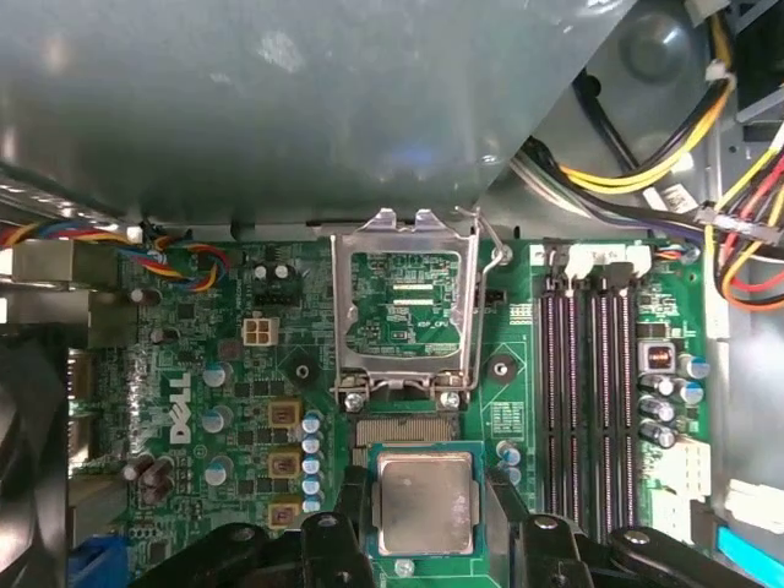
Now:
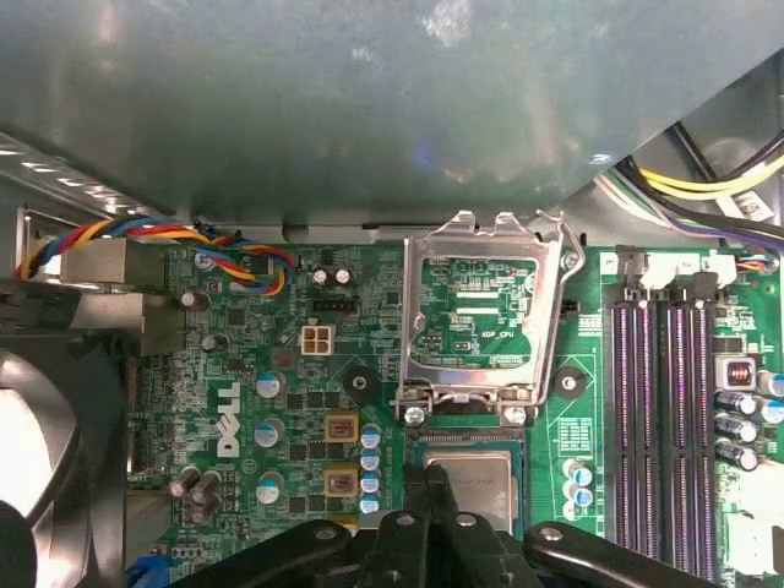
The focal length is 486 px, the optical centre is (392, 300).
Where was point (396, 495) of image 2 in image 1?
[338, 475]
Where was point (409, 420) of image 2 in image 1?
[350, 406]
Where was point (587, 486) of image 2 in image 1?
[516, 466]
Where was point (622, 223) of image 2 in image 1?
[554, 216]
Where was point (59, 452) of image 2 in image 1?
[0, 436]
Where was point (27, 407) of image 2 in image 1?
out of view
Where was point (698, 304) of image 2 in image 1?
[622, 292]
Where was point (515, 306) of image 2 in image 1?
[448, 297]
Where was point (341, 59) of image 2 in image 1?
[206, 83]
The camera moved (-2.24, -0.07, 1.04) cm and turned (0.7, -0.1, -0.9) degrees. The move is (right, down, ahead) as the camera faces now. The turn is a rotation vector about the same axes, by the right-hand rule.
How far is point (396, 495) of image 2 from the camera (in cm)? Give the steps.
Match in image 1: (338, 475)
Lens distortion: small
Corrected for the turn = (338, 475) rotated by (-0.7, 0.1, 0.9) degrees = (336, 481)
Parallax in x = 336 - 396 = -60 px
Pixels from centre = 336 - 392 = -56 px
Depth = (focal length · move right - pixels from centre · move ahead) / parallax = (486 · (-2.24) - (-56) · 1.04) / (-60) = (-1088.64 - (-58.24)) / (-60) = -1030.4 / (-60) = 17.2 cm
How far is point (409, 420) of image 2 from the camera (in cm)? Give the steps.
Match in image 1: (350, 406)
Lens distortion: small
Corrected for the turn = (350, 406) rotated by (-0.7, 0.1, 0.9) degrees = (349, 412)
Parallax in x = 349 - 409 = -60 px
Pixels from centre = 349 - 392 = -43 px
Depth = (focal length · move right - pixels from centre · move ahead) / parallax = (486 · (-2.24) - (-43) · 1.04) / (-60) = (-1088.64 - (-44.72)) / (-60) = -1043.92 / (-60) = 17.4 cm
